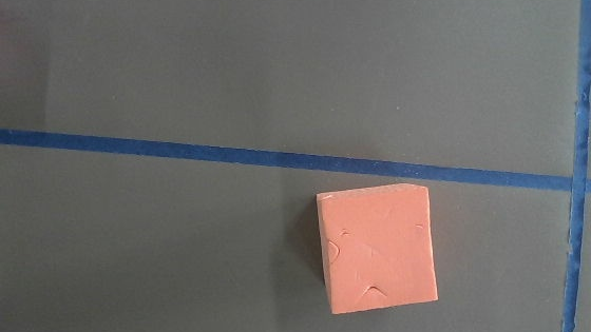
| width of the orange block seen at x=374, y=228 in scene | 2.3 in |
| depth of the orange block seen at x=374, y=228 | 10.3 in |
